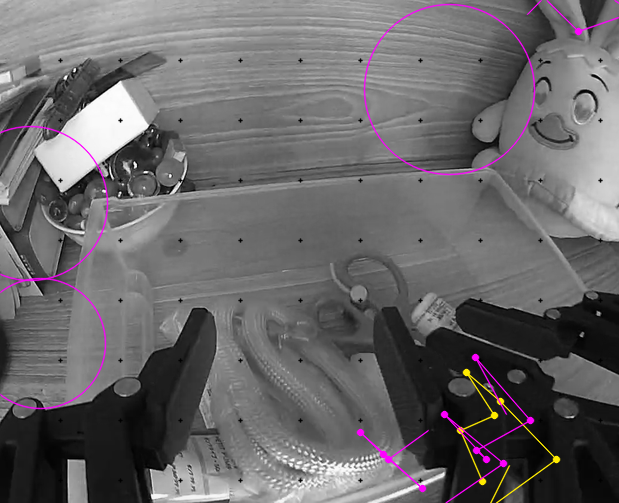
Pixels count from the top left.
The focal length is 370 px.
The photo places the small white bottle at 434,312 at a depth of 20.6 cm.
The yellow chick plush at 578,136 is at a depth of 22.2 cm.
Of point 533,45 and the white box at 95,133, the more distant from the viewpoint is point 533,45.
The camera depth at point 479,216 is 25.3 cm.
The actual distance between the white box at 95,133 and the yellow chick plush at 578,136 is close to 34.2 cm.
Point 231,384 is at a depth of 13.8 cm.
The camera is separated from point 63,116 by 15.7 cm.
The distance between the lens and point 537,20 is 26.1 cm.
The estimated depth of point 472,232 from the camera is 26.5 cm.
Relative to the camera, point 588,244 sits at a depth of 30.6 cm.
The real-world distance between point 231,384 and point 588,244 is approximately 37.0 cm.
